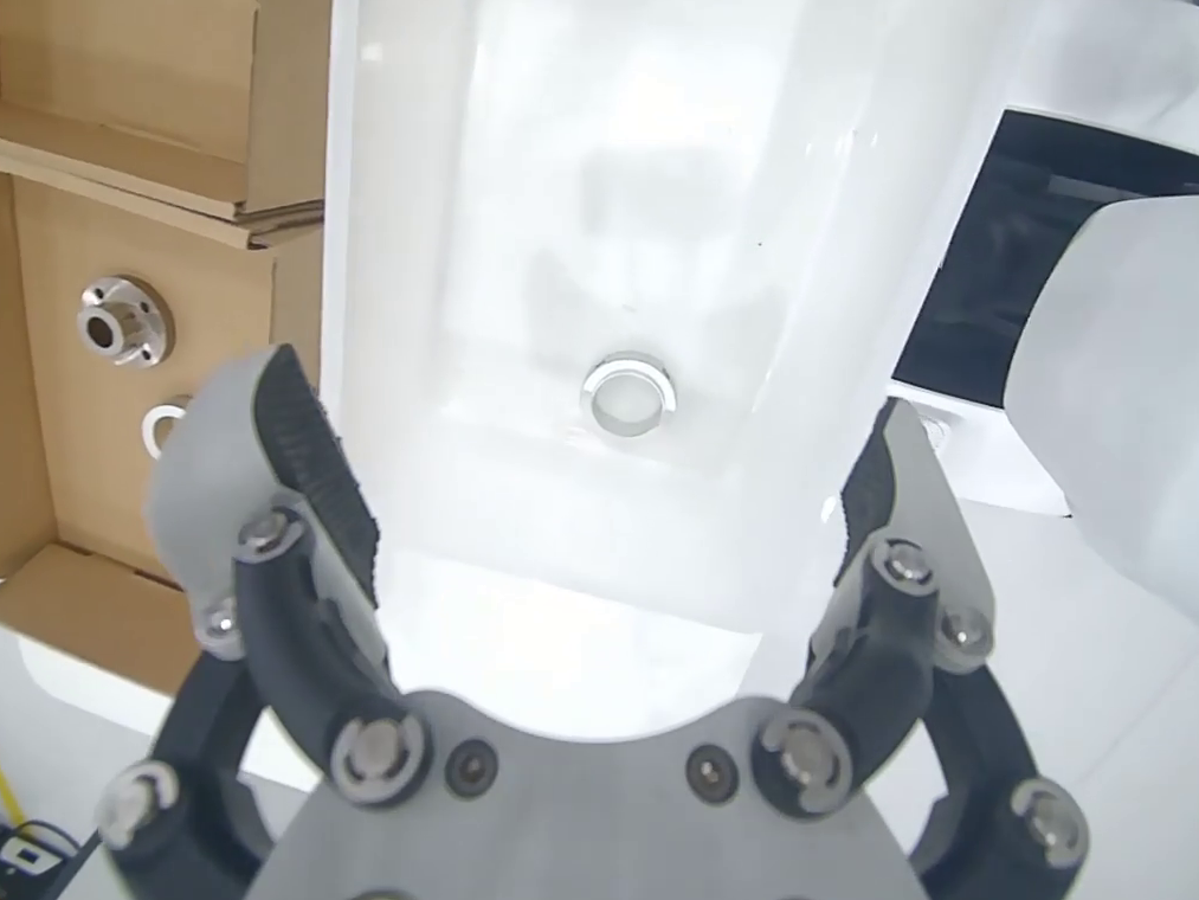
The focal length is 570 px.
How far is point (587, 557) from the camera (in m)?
0.344
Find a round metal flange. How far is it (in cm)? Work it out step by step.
Pixel: (122, 321)
Edges: (76, 323), (171, 323)
Span in pixels = 171 - 76 = 95 px
True span ~ 5.0 cm
Distance from the camera = focal length * true span / span in pixels = 570 * 5.0 / 95 = 30.0 cm
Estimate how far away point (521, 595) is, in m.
0.362
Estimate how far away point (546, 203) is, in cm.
27.2
